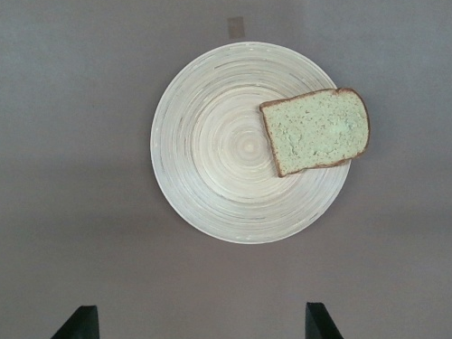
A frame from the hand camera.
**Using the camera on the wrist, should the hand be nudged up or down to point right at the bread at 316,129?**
Up

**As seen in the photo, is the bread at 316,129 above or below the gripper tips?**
Above

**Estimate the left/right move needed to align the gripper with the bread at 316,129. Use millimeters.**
140 mm to the right

